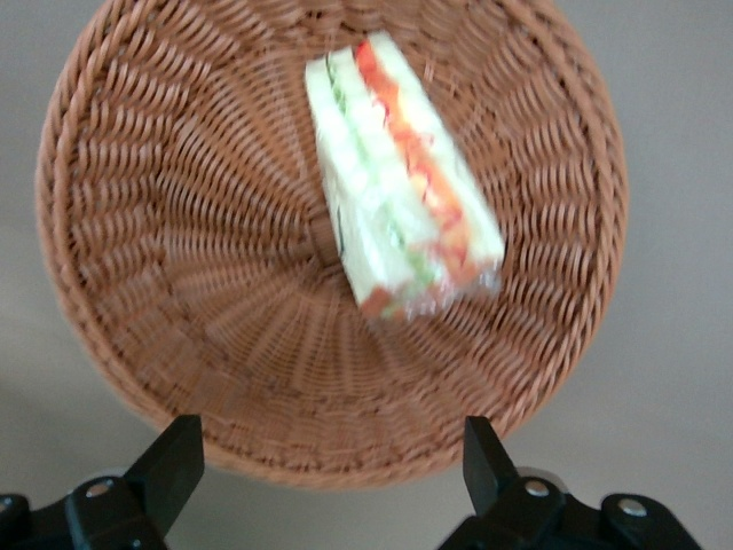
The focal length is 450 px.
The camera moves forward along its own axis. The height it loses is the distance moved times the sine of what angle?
75°.
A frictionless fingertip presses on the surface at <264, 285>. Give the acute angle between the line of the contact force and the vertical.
2°.
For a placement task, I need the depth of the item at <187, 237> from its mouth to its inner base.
4.6 centimetres.
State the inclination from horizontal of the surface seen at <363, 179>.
48°.
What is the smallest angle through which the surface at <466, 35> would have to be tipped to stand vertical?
32°.
